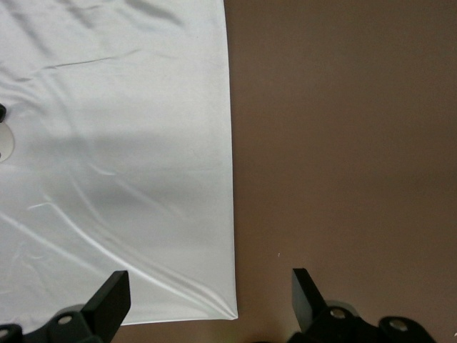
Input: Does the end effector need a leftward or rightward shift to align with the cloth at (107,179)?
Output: Left.
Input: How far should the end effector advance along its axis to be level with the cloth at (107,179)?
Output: About 356 millimeters.
